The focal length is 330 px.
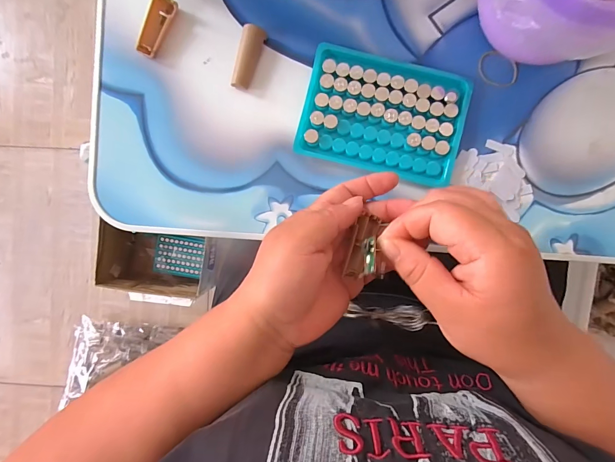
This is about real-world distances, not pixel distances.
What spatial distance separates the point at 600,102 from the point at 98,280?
0.83m

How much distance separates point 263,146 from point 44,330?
89.7 cm

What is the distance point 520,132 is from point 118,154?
0.34 meters

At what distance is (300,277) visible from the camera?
0.19 metres

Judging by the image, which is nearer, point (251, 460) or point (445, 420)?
point (251, 460)

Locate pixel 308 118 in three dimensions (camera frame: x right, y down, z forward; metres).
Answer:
(0.001, -0.094, 0.276)

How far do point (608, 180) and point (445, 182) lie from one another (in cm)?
13.8

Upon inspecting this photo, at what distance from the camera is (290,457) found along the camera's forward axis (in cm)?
15.8

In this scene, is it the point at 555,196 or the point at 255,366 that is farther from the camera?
the point at 555,196

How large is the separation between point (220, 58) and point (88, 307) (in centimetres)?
81.7

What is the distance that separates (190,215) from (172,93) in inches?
4.21

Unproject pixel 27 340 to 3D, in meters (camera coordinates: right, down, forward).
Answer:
(-0.705, 0.275, 0.831)

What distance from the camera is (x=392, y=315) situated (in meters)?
0.25

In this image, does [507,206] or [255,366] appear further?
[507,206]

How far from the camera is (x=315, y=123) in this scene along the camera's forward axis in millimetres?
274

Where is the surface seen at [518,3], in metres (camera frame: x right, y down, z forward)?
(0.137, -0.146, 0.213)

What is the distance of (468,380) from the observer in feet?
0.78

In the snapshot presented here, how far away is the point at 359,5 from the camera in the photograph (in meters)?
0.28

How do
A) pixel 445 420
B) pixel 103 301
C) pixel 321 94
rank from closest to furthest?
1. pixel 445 420
2. pixel 321 94
3. pixel 103 301

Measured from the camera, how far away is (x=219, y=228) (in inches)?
11.50

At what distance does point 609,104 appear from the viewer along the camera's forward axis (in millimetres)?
277

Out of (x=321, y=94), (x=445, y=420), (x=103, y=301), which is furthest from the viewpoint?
(x=103, y=301)

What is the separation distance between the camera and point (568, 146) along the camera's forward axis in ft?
0.92
